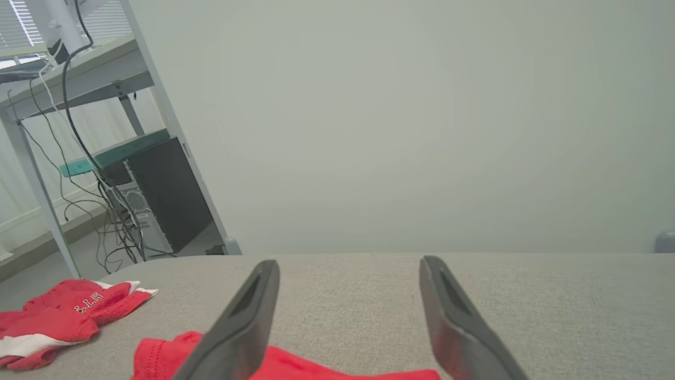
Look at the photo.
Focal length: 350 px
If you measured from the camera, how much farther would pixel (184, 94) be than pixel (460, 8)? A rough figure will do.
27 centimetres.
